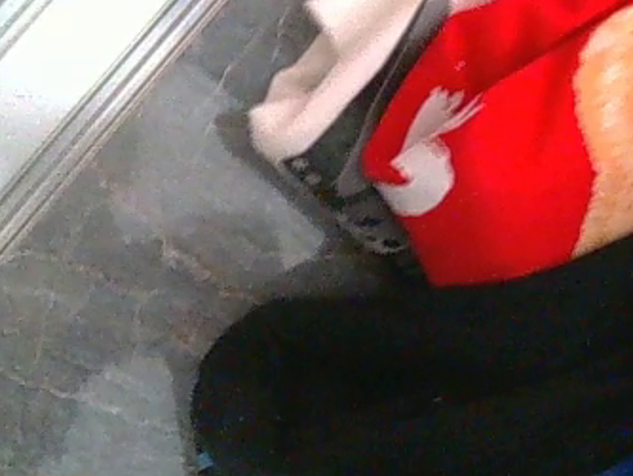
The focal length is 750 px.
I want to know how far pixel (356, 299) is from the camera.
7.3 inches
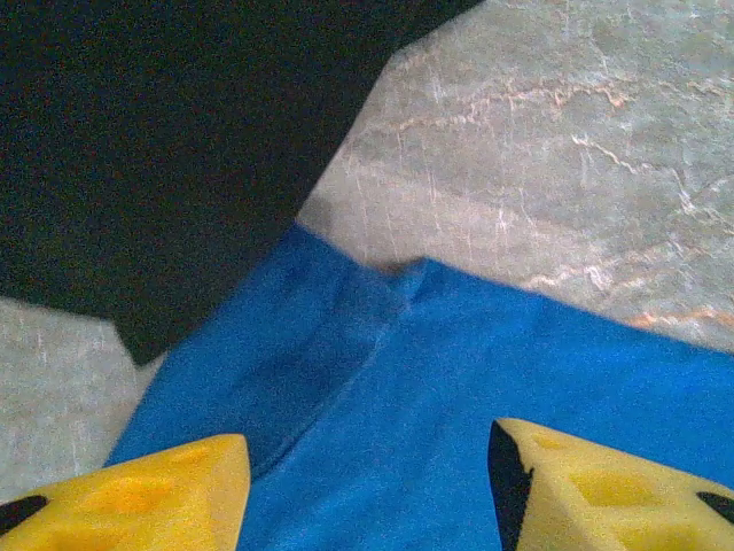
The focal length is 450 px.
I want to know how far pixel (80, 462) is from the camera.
6.2 inches
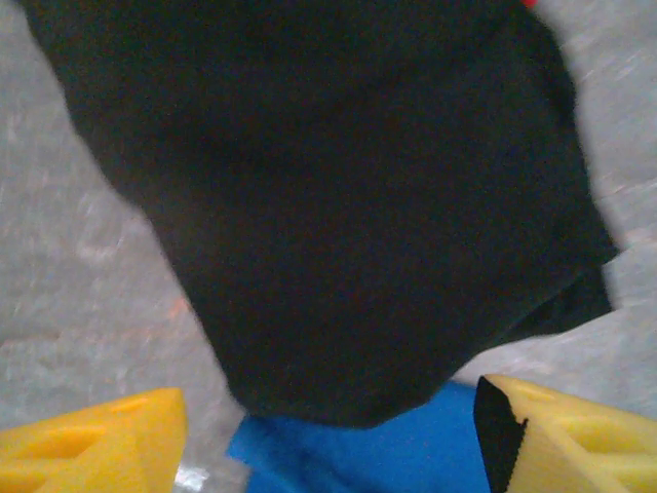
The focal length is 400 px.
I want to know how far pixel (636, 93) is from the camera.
9.4 inches
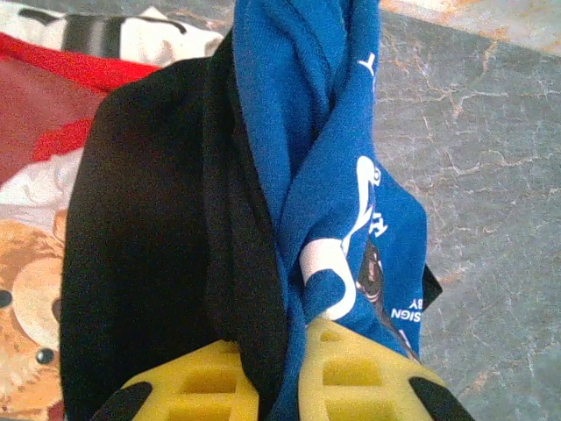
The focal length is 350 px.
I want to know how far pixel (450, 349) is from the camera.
12.4 inches
